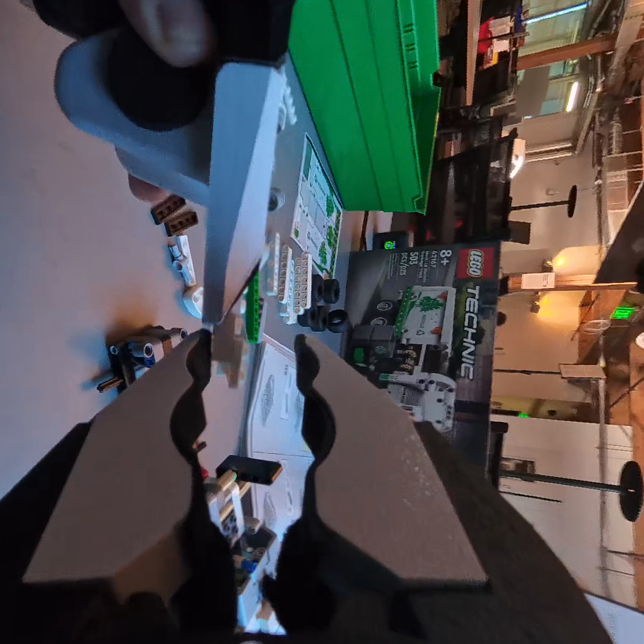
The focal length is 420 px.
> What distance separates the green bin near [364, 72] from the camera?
Its depth is about 0.429 metres.
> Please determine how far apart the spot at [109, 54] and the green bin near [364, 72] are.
That's roughly 0.362 metres.
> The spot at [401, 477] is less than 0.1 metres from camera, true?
yep
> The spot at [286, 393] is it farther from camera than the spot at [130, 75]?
yep
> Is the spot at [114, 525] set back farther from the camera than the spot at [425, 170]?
nope
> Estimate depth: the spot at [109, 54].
The spot at [109, 54] sits about 0.112 metres away.
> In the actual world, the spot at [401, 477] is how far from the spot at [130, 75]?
They're about 0.117 metres apart.
